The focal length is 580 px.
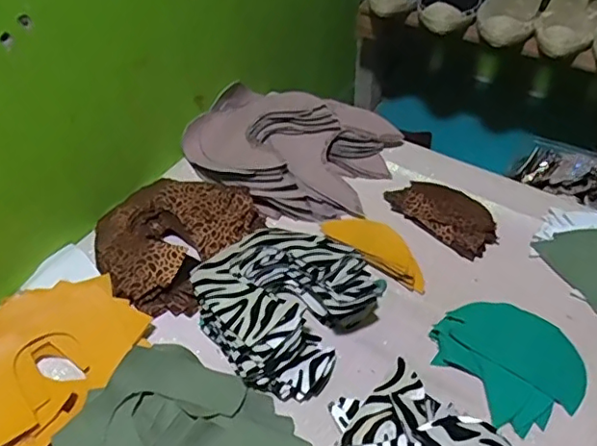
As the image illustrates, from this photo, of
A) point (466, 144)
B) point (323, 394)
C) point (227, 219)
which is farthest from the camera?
point (466, 144)

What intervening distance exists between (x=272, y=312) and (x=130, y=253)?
19.5 centimetres

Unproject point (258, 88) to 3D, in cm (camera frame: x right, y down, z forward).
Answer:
(-6.4, -21.5, 93.2)

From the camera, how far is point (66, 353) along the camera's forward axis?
59.3cm

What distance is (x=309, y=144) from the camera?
2.527 feet

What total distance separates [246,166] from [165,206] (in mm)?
111

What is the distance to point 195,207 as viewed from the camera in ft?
2.341

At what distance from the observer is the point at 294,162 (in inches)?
30.14

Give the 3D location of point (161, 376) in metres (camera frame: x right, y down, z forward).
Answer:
(-0.130, 0.145, 0.549)

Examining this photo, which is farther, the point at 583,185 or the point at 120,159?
the point at 583,185

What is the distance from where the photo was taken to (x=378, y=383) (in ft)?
1.839

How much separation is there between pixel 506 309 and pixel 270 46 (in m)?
0.567

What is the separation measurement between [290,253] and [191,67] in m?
0.313

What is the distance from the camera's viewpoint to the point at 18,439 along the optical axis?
0.521m

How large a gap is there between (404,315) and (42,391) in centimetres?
37.2

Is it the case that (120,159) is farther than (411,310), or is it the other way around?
(120,159)

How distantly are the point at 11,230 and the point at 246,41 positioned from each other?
461 millimetres

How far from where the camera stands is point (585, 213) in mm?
679

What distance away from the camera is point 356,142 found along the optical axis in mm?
787

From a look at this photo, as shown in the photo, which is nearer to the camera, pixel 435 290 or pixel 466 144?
pixel 435 290

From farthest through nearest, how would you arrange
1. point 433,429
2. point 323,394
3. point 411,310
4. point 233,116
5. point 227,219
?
point 233,116, point 227,219, point 411,310, point 323,394, point 433,429

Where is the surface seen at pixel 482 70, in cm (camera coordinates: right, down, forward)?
(36.2, -30.0, 114.3)

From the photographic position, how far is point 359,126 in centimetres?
78.4
